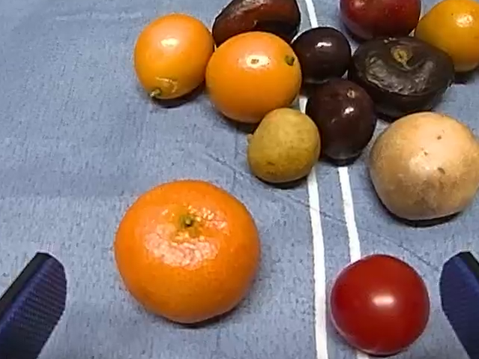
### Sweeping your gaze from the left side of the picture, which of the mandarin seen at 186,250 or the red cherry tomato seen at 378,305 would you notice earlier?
The mandarin.

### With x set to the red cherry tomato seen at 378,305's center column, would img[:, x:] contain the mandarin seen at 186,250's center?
No.

